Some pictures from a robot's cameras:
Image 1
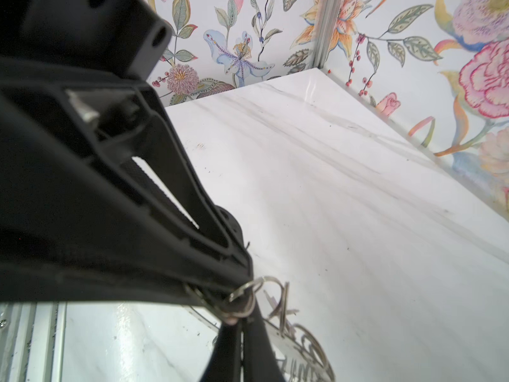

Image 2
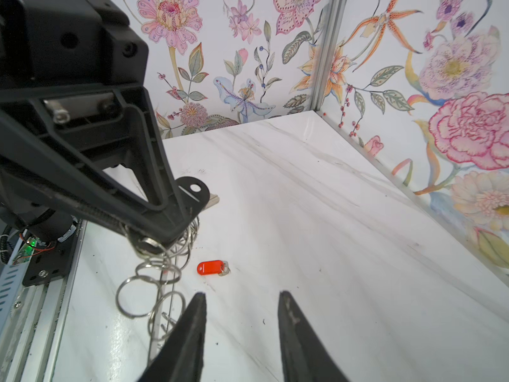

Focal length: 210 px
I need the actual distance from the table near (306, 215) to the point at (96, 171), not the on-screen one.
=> approx. 43.2 centimeters
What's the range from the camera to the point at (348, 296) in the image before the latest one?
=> approx. 32.3 centimeters
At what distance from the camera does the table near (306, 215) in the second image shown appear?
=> approx. 47.4 centimeters
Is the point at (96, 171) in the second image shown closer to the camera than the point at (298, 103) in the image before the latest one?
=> yes
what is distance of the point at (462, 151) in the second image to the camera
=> approx. 45.0 centimeters
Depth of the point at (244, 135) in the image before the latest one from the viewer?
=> approx. 50.0 centimeters
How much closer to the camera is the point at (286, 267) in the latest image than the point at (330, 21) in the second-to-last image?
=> 22.8 centimeters
